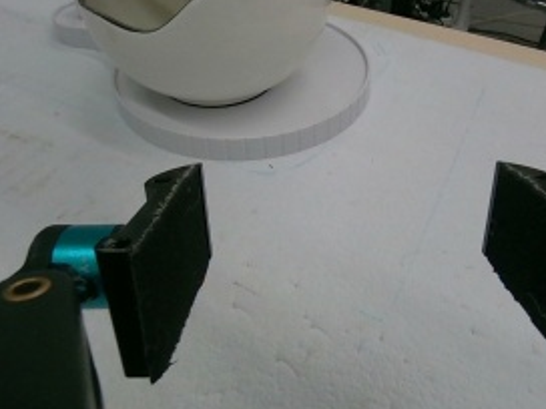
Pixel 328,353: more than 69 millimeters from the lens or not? Yes.
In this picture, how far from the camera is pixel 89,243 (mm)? 87 millimeters.
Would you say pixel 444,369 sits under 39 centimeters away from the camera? Yes.
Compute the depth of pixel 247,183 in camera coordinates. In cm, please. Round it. 23 centimeters.
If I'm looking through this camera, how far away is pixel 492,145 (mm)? 249 millimeters.
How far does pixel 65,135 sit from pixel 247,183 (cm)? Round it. 12 centimeters.
